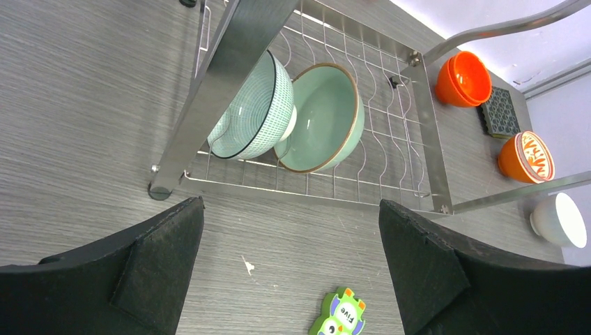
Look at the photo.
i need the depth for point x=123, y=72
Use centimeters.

32.8 cm

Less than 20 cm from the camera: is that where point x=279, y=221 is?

No

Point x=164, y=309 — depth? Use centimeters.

10.4 cm

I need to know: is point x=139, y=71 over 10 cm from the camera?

Yes

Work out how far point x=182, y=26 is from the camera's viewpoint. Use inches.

15.1 in

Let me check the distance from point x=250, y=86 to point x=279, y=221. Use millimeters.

165 mm

